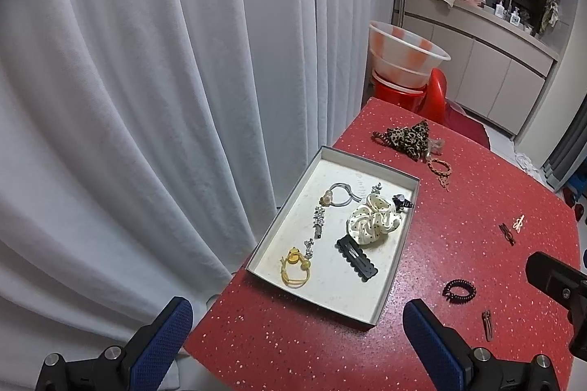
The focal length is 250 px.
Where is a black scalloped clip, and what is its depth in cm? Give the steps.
Location: (356, 259)
Edges: (341, 238), (372, 277)
Span in the image = √((372 - 341)² + (277 - 238)²) = 50 px
Physical span ≈ 7.9 cm
Distance from the camera = focal length × physical span / span in the image = 250 × 7.9 / 50 = 39.5 cm
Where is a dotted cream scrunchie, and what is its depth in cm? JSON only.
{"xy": [370, 224], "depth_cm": 38.1}
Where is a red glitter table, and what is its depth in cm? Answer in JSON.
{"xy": [334, 377], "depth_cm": 30.5}
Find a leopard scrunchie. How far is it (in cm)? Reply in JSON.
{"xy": [407, 138], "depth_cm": 49.5}
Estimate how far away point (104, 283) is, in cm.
34.4
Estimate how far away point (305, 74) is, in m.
0.569
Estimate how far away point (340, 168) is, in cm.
48.8
